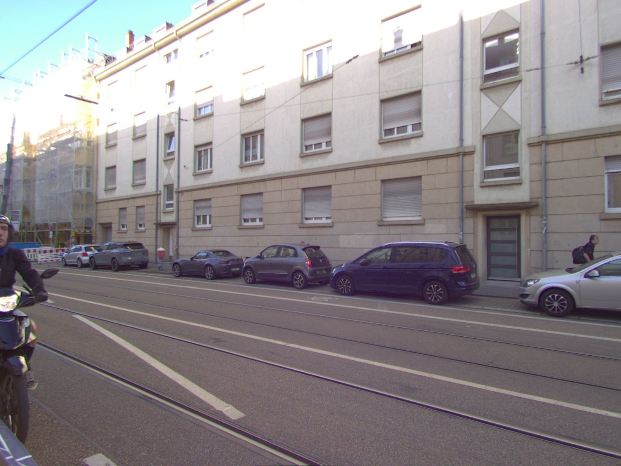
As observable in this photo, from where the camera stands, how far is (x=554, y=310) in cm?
885

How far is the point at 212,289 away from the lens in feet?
42.8

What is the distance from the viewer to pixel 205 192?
22458 millimetres

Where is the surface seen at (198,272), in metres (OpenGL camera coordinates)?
(-4.83, -1.66, -16.64)

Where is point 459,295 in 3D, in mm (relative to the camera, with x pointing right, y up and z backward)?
(3854, -1571, -10142)

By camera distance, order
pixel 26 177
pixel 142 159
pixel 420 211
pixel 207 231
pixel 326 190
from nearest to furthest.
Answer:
1. pixel 420 211
2. pixel 326 190
3. pixel 207 231
4. pixel 142 159
5. pixel 26 177

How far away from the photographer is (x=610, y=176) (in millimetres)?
11796

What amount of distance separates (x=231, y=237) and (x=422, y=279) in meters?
12.8

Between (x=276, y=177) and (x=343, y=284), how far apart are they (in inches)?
337

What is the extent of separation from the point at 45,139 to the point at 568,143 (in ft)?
123

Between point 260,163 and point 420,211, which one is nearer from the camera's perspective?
point 420,211

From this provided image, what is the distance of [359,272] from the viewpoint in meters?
11.7

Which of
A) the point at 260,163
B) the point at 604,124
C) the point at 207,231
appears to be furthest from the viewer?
the point at 207,231

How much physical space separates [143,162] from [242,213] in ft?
36.1

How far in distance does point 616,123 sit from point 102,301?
15.0 meters

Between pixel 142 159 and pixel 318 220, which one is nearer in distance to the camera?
pixel 318 220

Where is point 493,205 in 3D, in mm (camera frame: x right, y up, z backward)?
(6003, 879, -12916)

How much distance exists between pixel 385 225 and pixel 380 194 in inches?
49.0

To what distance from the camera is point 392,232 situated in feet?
50.5

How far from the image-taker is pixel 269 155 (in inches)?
766

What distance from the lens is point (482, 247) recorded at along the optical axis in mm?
13463

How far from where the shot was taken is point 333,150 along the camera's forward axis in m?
17.2

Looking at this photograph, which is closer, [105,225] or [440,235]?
[440,235]
